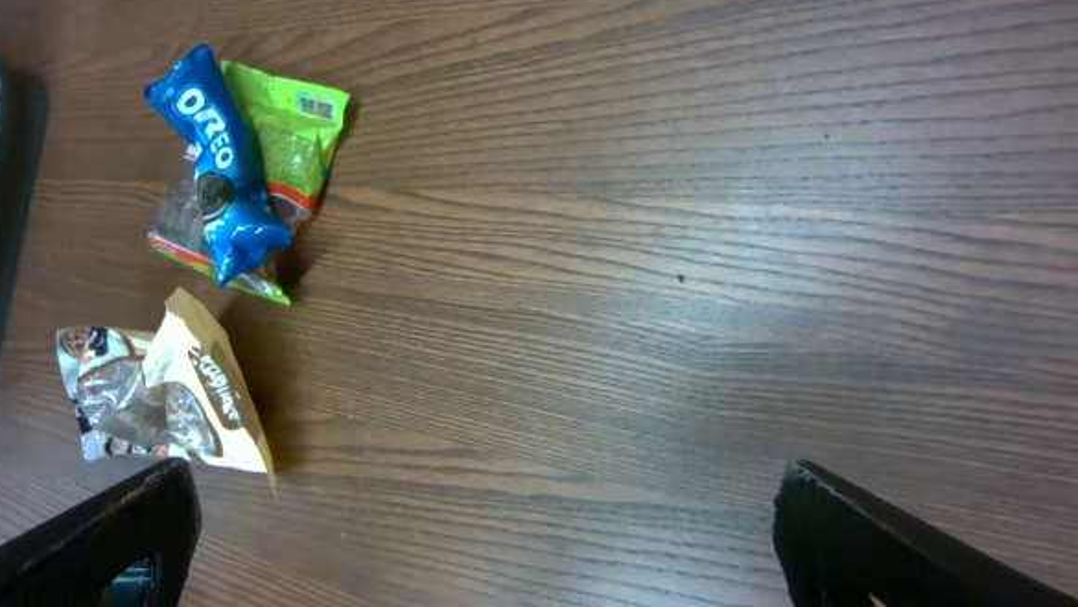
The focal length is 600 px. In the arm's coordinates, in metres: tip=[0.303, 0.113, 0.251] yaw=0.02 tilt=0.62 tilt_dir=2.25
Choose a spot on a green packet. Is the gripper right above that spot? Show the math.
Green packet: pixel (293, 109)
Going straight down, the gripper lands at: (671, 356)
Gap right in the picture ≈ -0.262 m
Gap up in the picture ≈ 0.169 m
Picture right, in the arm's axes = (cos(yaw), sin(yaw)) = (cos(0.02), sin(0.02)) = (1.000, 0.020)
Picture up, in the arm's axes = (-sin(yaw), cos(yaw)) = (-0.020, 1.000)
Move = gap right × picture right + gap up × picture up = -0.262 × (1.000, 0.020) + 0.169 × (-0.020, 1.000) = (-0.265, 0.164) m
Goal = tip + move = (0.303, 0.113) + (-0.265, 0.164) = (0.038, 0.277) m
Distance to move = √((-0.265)² + 0.164²) = 0.312 m
Lined up (within 0.02 m)? 0.312 ≥ 0.02, so no
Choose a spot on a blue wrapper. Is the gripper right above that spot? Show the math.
Blue wrapper: pixel (190, 98)
Going straight down, the gripper lands at: (671, 356)
Gap right in the picture ≈ -0.306 m
Gap up in the picture ≈ 0.167 m
Picture right, in the arm's axes = (cos(yaw), sin(yaw)) = (cos(0.02), sin(0.02)) = (1.000, 0.020)
Picture up, in the arm's axes = (-sin(yaw), cos(yaw)) = (-0.020, 1.000)
Move = gap right × picture right + gap up × picture up = -0.306 × (1.000, 0.020) + 0.167 × (-0.020, 1.000) = (-0.309, 0.161) m
Goal = tip + move = (0.303, 0.113) + (-0.309, 0.161) = (-0.006, 0.274) m
Distance to move = √((-0.309)² + 0.161²) = 0.348 m
Lined up (within 0.02 m)? 0.348 ≥ 0.02, so no
